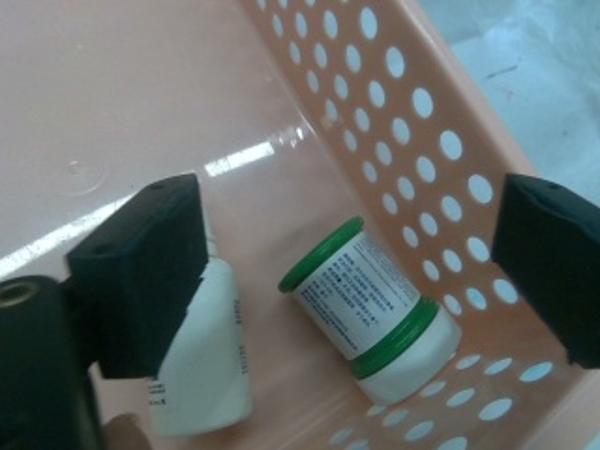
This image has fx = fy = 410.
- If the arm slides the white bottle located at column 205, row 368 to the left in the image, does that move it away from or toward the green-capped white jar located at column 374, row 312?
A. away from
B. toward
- A. away from
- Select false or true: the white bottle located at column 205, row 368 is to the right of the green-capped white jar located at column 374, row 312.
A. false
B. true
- A. false
